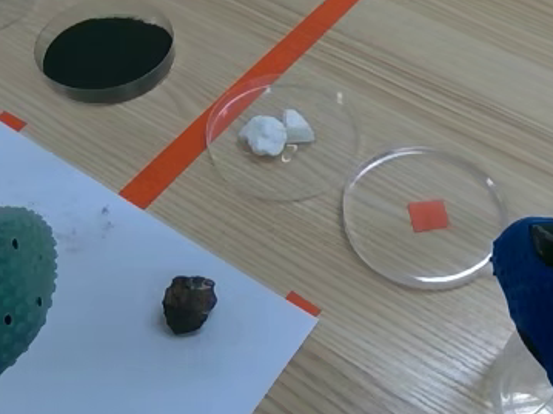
Judging by eye, the small dark stone at <188, 302> is 28 cm from the camera.
